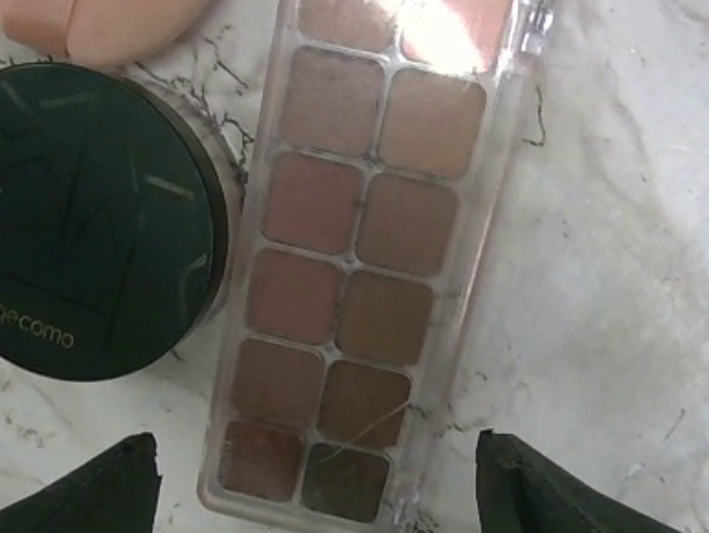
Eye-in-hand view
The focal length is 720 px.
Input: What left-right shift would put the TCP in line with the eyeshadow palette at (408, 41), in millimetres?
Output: Maybe 19 millimetres to the right.
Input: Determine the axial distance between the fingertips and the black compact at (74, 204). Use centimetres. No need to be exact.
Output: Estimated 3 centimetres.
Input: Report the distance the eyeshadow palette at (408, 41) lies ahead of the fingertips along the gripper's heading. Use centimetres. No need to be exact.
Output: Still 6 centimetres.
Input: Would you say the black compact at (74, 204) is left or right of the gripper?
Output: Confirmed: left.
